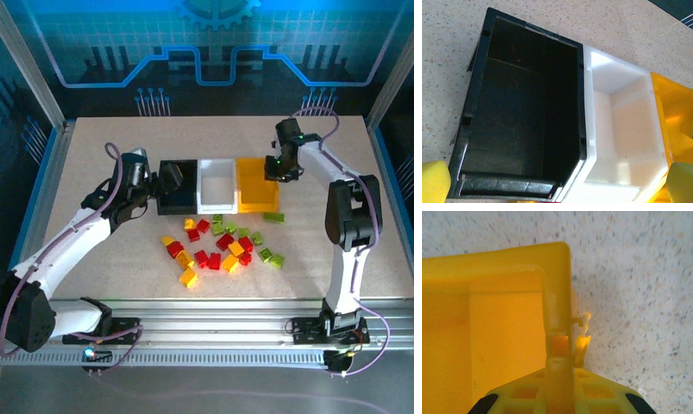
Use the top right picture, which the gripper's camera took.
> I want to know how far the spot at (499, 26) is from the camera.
22.7 centimetres
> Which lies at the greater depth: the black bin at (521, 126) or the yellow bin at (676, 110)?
the yellow bin
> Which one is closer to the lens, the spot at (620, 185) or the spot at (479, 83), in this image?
the spot at (479, 83)
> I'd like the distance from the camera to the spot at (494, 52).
27.1 centimetres
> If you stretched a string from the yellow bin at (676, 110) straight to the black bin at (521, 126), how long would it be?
26.6 centimetres
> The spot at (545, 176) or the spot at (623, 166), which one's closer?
the spot at (545, 176)
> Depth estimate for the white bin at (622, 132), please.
34.4 centimetres
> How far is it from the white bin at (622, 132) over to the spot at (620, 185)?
9.6 centimetres
